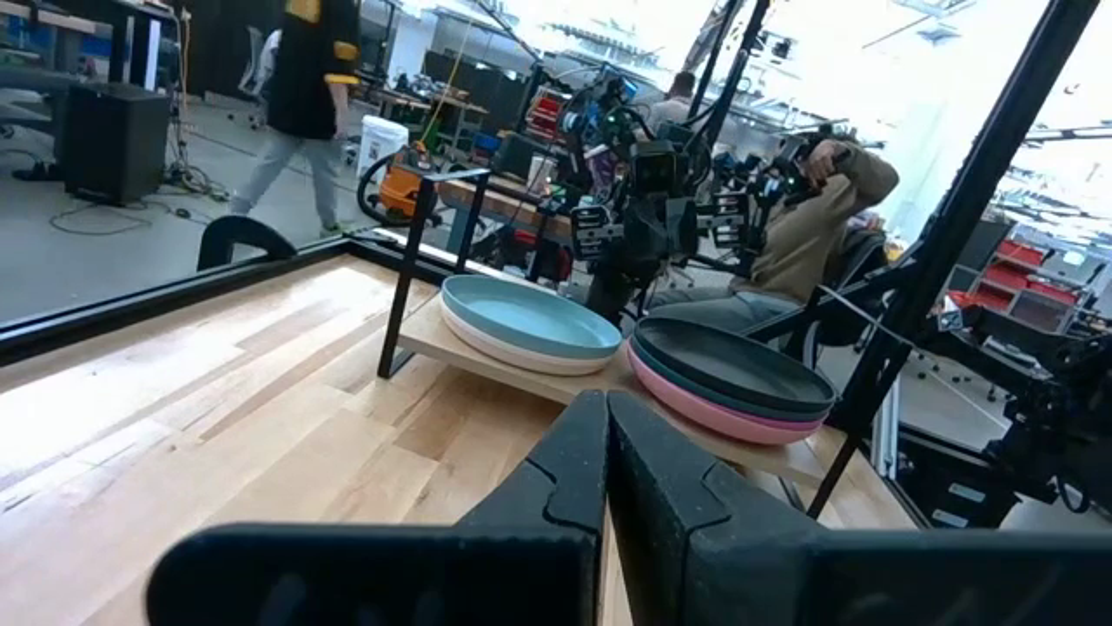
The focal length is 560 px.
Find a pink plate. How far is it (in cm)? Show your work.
Pixel: (742, 426)
Endpoints: (638, 376), (801, 439)
Apparent size = sqrt((801 - 638)^2 + (439 - 376)^2) = 175 px
Actual size ≈ 14.7 cm
Distance from the camera = focal length * actual size / apparent size = 560 * 14.7 / 175 = 47.0 cm
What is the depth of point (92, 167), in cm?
289.0
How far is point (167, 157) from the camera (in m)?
3.476
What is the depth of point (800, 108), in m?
4.212
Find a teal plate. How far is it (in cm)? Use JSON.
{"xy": [558, 320], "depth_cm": 62.7}
